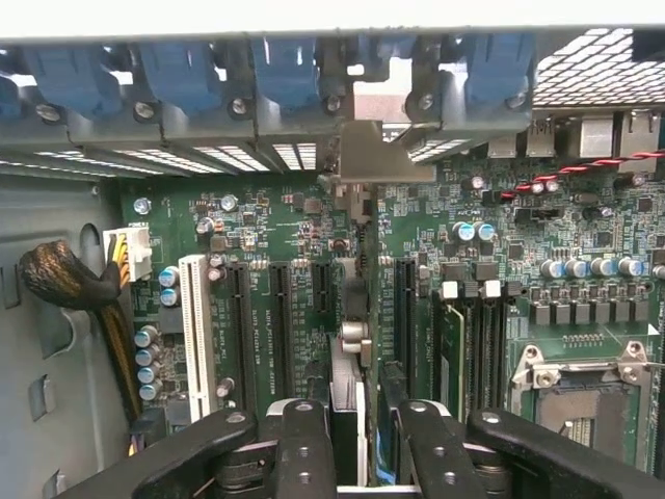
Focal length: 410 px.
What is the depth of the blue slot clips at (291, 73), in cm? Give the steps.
Actual size ≈ 1.1 cm
Opposite edges: (257, 76), (316, 71)
Size in pixels = √((316 − 257)² + (76 − 71)²) = 59 px
Depth = focal length × actual size ÷ size in pixels = 410 × 1.1 ÷ 59 = 7.6 cm
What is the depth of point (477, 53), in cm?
7.6
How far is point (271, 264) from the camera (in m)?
0.195
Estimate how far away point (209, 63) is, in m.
0.078
